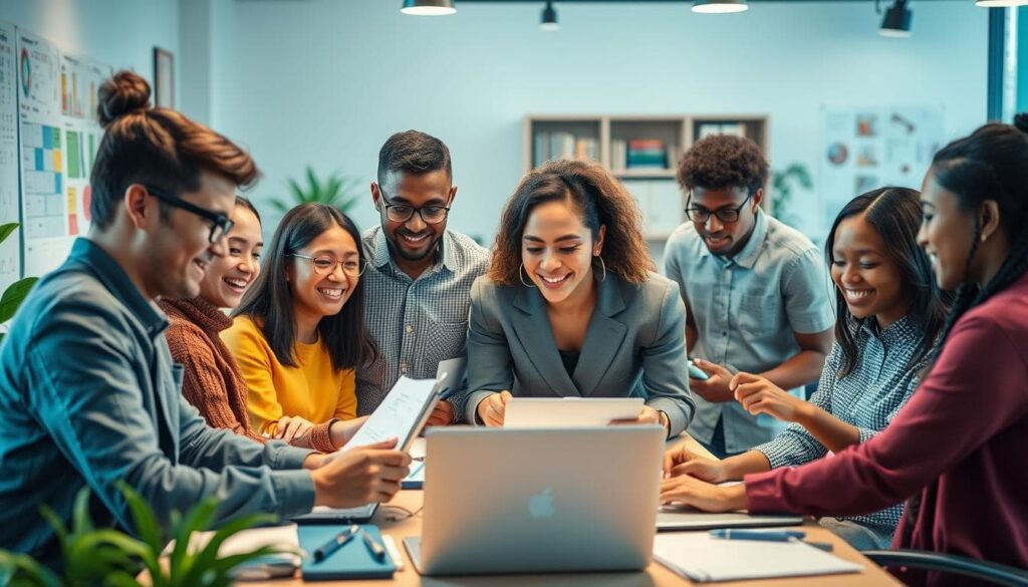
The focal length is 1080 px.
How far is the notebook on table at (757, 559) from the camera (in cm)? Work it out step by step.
Endpoints: (661, 565), (860, 565)
Actual size ≈ 32.6 cm
Apparent size = 860 - 661 = 199 px
Depth = focal length × actual size / apparent size = 1080 × 32.6 / 199 = 176.9 cm
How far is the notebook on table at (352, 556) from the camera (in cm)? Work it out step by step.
Endpoints: (300, 567), (394, 564)
Actual size ≈ 15.0 cm
Apparent size = √((394 - 300)² + (567 - 564)²) = 94 px
Depth = focal length × actual size / apparent size = 1080 × 15.0 / 94 = 172.3 cm
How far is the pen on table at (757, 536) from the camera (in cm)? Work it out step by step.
Endpoints: (709, 533), (805, 536)
Actual size ≈ 16.6 cm
Apparent size = √((805 - 709)² + (536 - 533)²) = 96 px
Depth = focal length × actual size / apparent size = 1080 × 16.6 / 96 = 186.8 cm
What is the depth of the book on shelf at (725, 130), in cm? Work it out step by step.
Endpoints: (696, 131), (746, 128)
Actual size ≈ 32.3 cm
Apparent size = √((746 - 696)² + (131 - 128)²) = 50 px
Depth = focal length × actual size / apparent size = 1080 × 32.3 / 50 = 697.7 cm
